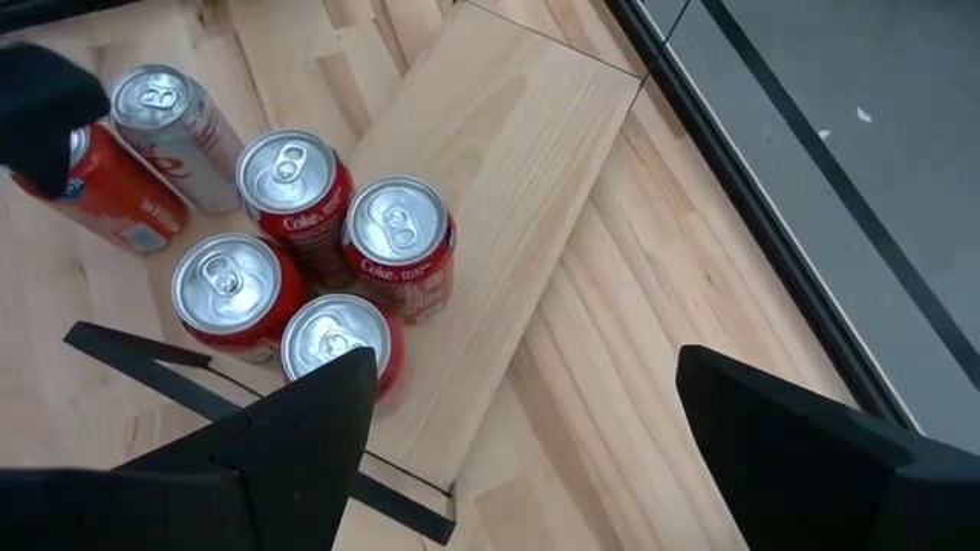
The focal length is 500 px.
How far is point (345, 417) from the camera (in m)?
0.088
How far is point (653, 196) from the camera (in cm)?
48.6
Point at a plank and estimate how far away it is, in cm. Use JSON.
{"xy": [498, 124], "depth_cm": 44.7}
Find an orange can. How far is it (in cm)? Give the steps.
Pixel: (117, 199)
Edges: (78, 222), (136, 161)
Size in pixels = √((136 - 78)² + (222 - 161)²) = 84 px
Actual size ≈ 6.2 cm
Distance from the camera = focal length · actual size / size in pixels = 500 · 6.2 / 84 = 36.9 cm
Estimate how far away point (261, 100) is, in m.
0.485
